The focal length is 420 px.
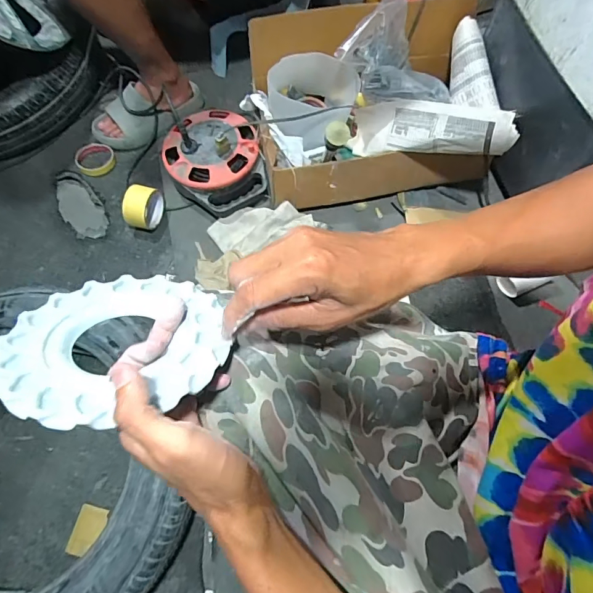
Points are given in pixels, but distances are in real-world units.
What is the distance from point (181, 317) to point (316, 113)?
1.850 feet

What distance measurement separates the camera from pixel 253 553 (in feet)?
0.830

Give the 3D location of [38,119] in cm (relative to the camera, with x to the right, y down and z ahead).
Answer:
(-58.6, -40.2, 90.6)

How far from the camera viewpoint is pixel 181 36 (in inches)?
43.14

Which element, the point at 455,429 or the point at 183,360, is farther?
the point at 455,429

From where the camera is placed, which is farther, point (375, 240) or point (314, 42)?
point (314, 42)

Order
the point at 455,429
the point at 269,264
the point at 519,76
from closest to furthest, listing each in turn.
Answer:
the point at 269,264 → the point at 455,429 → the point at 519,76

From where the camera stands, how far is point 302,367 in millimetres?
359

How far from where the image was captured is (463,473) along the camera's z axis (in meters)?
0.391

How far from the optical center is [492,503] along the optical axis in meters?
0.345

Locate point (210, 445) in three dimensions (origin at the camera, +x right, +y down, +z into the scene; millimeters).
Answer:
(-50, 86, 244)

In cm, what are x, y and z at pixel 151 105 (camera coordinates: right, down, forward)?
(-33.4, -43.9, 92.5)

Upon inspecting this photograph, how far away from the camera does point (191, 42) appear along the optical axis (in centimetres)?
111.6

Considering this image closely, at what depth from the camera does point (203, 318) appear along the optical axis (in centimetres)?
33.8

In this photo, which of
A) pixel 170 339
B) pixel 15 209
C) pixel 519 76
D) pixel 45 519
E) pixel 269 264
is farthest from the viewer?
pixel 15 209

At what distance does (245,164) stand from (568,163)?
0.571m

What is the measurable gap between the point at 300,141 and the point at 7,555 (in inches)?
33.22

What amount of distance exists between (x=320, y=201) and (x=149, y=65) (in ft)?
1.520

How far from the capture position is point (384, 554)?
0.291 m

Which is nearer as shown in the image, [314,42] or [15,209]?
[314,42]

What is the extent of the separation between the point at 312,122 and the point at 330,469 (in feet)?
2.122

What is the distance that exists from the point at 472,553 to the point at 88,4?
35.96 inches

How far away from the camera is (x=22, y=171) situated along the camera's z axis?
94.3 centimetres
